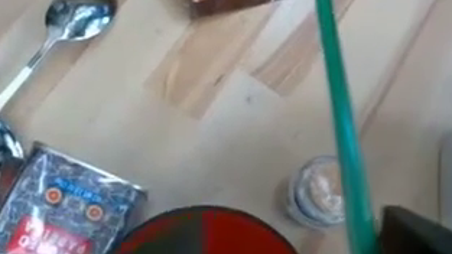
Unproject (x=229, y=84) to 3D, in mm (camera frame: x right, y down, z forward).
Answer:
(3, -29, 322)

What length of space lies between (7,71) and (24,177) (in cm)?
9.1

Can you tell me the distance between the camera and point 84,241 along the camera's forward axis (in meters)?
0.242

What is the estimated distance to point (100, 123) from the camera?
11.94 inches

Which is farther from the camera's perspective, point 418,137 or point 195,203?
point 418,137

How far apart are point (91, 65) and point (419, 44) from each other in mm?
238

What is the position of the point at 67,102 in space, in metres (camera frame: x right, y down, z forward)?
(-0.099, -0.015, 0.304)

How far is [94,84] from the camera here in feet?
1.014

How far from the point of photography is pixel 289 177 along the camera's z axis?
1.021 ft

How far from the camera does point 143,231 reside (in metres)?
0.226

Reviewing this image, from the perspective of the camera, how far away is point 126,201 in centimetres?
24.8

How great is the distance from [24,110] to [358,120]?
8.67 inches

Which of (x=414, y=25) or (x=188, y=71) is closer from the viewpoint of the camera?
(x=188, y=71)

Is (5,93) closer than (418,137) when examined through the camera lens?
Yes

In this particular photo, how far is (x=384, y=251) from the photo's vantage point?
9.8 cm

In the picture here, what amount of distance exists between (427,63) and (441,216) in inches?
4.55

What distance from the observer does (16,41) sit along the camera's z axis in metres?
0.309
